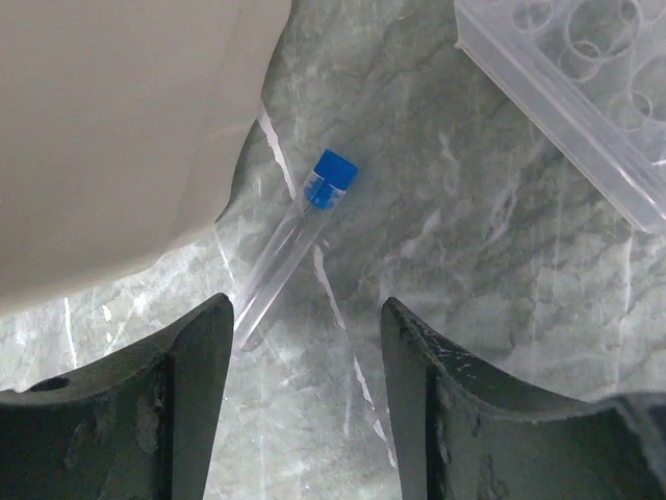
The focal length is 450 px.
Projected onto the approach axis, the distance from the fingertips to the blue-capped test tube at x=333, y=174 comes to 2.9 cm.
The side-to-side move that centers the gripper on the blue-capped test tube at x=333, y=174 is 0.9 cm right.
